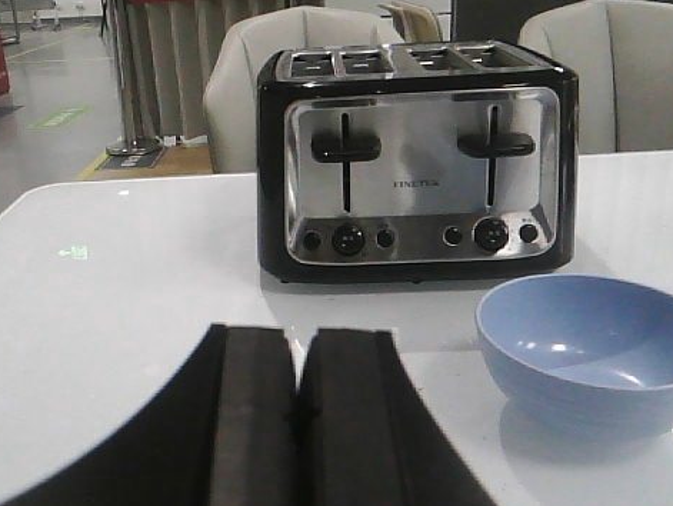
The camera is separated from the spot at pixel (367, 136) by 0.553 metres.
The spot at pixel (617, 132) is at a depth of 1.534 metres.
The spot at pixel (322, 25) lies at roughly 1.682 metres from the camera.
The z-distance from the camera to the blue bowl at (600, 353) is 0.472 metres.
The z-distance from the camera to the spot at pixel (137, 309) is 0.583 metres.
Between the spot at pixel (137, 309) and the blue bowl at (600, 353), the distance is 0.356 metres.
